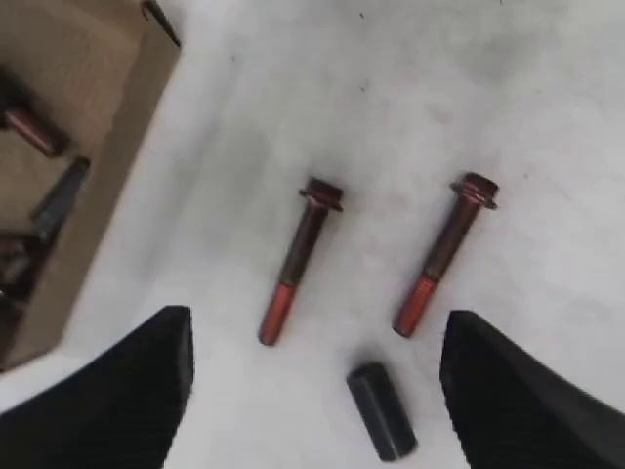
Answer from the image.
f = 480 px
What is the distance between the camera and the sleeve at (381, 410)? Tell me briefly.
The z-distance from the camera to the sleeve at (381, 410) is 198 millimetres.
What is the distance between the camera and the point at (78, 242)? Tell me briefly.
The z-distance from the camera to the point at (78, 242) is 199 millimetres.
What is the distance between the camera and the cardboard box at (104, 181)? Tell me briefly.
The z-distance from the camera to the cardboard box at (104, 181) is 198 millimetres.
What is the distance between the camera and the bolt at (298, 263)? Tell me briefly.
The z-distance from the camera to the bolt at (298, 263) is 209 millimetres.
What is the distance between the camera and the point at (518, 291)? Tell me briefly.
The z-distance from the camera to the point at (518, 291) is 212 millimetres.
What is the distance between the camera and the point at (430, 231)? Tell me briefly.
The z-distance from the camera to the point at (430, 231) is 215 millimetres.
